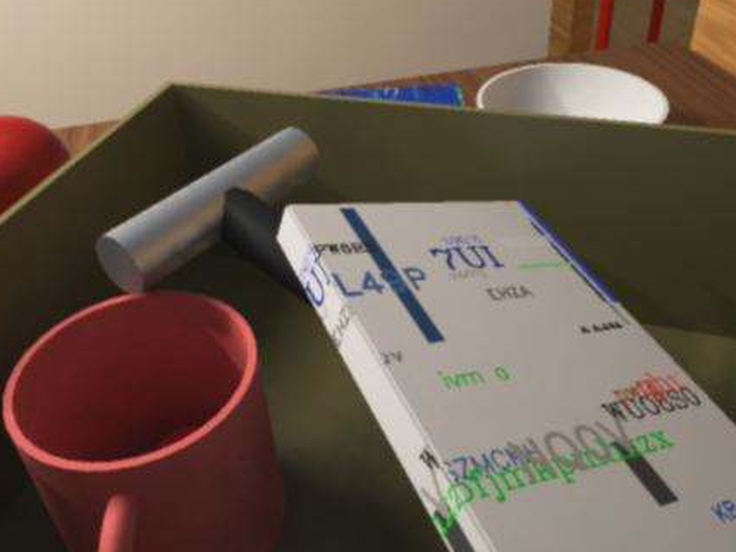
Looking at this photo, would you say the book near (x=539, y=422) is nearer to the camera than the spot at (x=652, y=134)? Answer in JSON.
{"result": true}

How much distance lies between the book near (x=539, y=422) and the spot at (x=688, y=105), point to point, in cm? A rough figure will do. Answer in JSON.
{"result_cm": 47}

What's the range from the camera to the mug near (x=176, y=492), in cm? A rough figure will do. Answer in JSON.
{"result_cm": 25}

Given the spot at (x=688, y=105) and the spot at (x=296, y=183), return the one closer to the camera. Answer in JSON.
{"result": "spot at (x=296, y=183)"}

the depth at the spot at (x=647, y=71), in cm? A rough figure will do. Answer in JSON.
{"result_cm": 67}

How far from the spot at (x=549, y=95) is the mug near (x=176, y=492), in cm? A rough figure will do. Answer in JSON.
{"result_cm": 45}

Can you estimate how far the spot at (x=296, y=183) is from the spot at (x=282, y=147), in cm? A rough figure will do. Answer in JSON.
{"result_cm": 2}

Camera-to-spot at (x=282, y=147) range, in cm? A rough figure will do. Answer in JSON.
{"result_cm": 34}

